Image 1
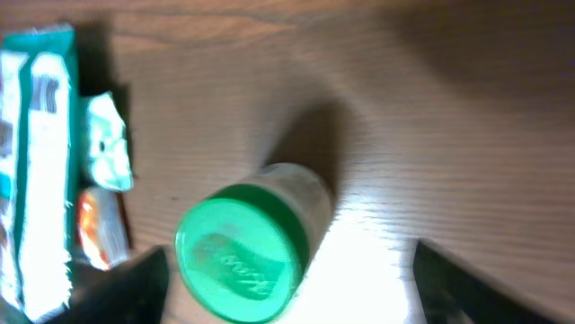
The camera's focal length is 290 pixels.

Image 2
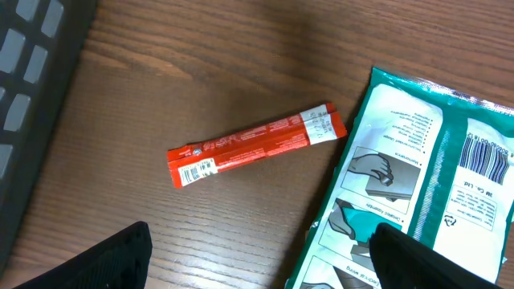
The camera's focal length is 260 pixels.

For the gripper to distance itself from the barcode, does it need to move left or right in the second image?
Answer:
left
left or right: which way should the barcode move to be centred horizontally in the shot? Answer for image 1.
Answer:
right
